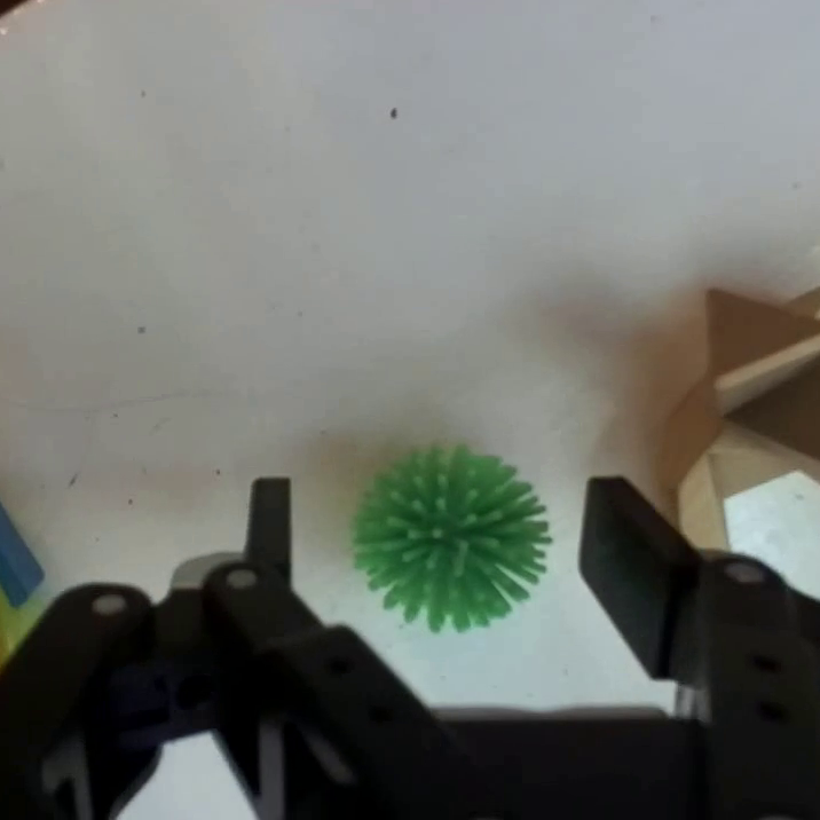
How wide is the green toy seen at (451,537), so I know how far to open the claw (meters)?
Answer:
0.04
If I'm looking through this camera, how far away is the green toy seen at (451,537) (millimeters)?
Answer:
163
